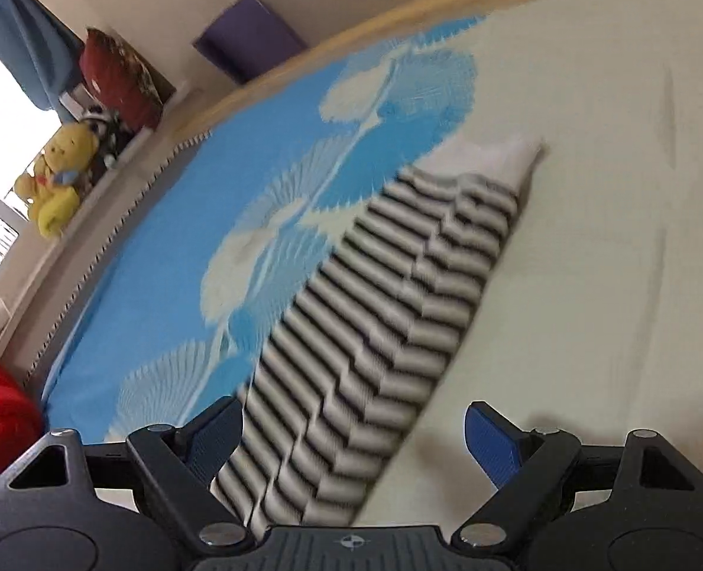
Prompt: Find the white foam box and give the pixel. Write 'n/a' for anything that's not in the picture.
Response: n/a

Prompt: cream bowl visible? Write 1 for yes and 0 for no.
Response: 0

Prompt: Where in the image do you see the white cuff, and how far from the camera (in centimetres)? Write 'n/a' for anything that's not in the picture.
Response: x=499, y=152, 30.6 cm

